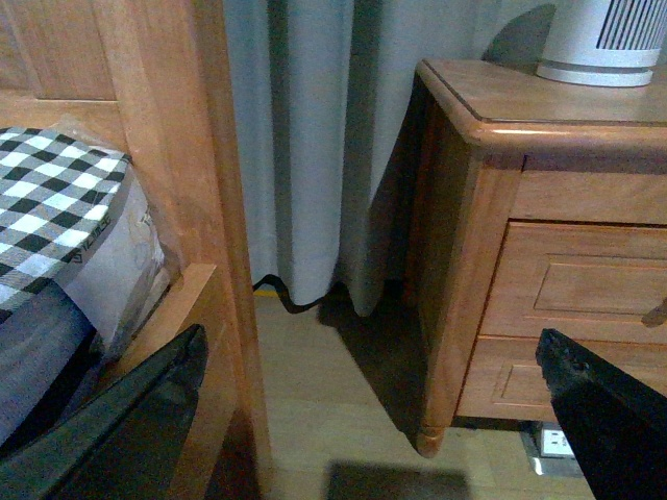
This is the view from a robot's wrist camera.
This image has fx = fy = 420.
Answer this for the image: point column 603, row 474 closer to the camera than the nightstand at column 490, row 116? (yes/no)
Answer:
yes
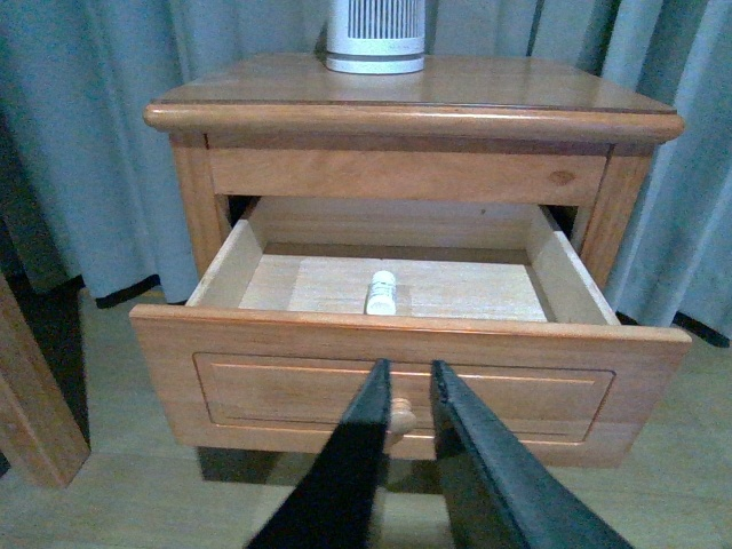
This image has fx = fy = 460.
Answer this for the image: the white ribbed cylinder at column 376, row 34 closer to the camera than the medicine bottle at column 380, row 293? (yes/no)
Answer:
no
